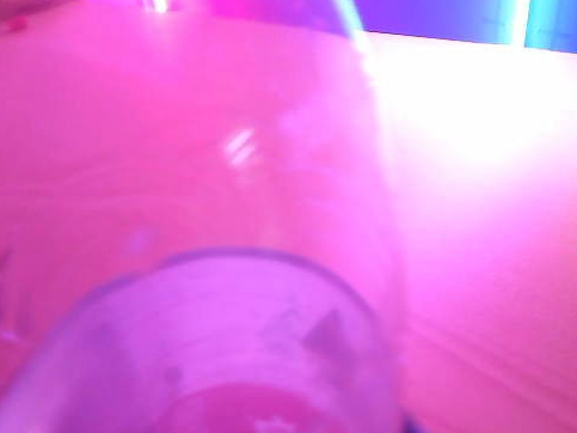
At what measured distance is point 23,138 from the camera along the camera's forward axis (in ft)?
1.564

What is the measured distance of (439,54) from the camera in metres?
0.514

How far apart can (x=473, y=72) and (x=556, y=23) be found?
4.225 ft

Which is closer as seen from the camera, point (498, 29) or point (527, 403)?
point (527, 403)

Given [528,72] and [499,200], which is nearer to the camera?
[499,200]

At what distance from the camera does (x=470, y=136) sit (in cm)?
38.4

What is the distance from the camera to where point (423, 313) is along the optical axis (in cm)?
25.8

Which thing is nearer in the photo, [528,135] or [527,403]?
[527,403]

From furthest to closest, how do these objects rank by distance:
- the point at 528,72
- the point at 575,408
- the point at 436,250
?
1. the point at 528,72
2. the point at 436,250
3. the point at 575,408

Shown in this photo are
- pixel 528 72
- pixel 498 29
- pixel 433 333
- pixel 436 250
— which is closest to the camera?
pixel 433 333

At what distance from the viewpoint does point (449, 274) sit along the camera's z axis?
277 millimetres

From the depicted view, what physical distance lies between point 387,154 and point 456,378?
186 millimetres

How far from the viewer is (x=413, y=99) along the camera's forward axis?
1.453 ft

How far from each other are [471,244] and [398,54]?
29.0cm

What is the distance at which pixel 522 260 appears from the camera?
0.279 meters

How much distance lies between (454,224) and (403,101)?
0.167 meters

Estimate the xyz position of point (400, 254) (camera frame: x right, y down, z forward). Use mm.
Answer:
(60, 20, 294)

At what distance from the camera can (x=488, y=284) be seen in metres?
0.269

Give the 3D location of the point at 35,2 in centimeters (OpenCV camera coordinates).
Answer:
(-40.8, -34.4, 86.2)

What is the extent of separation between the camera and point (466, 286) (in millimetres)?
269

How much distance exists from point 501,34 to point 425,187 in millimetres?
1507

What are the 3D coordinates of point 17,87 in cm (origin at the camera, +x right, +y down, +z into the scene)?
(-29.1, -13.8, 57.7)

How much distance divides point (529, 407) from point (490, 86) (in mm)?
301
